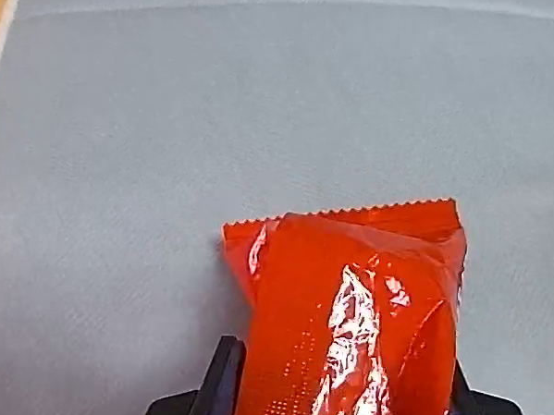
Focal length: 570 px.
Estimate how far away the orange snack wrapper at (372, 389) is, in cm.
10.8
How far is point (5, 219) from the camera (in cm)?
16.6
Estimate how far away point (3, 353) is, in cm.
14.3
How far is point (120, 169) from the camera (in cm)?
18.2
